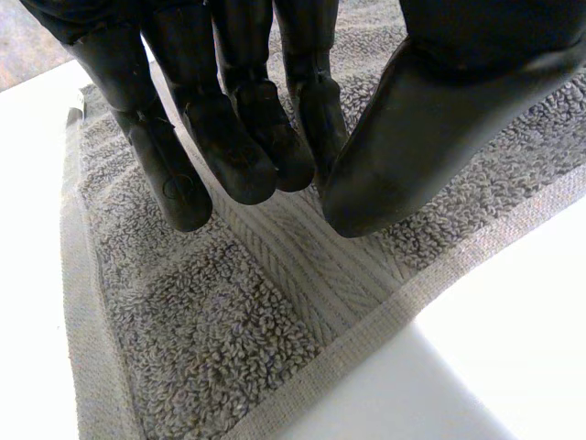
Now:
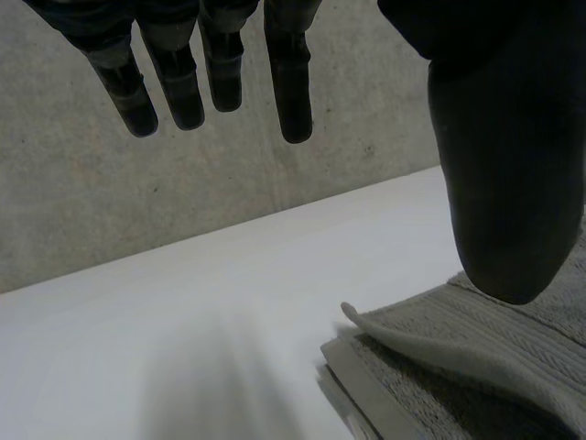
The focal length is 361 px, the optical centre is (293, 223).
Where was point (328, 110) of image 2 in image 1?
out of view
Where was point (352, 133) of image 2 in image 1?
out of view
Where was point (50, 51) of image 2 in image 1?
out of view
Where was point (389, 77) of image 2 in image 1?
out of view
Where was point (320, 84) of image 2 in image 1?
out of view
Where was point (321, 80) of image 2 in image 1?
out of view
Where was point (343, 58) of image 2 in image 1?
out of view
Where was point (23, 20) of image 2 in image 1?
out of view
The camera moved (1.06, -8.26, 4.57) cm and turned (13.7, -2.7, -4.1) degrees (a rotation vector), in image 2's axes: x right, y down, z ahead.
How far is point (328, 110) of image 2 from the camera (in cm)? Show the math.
In image 1: out of view, so can't triangulate
Estimated depth ≈ 72.6 cm
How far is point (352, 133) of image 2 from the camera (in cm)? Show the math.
In image 1: out of view, so can't triangulate
Estimated depth ≈ 76.2 cm
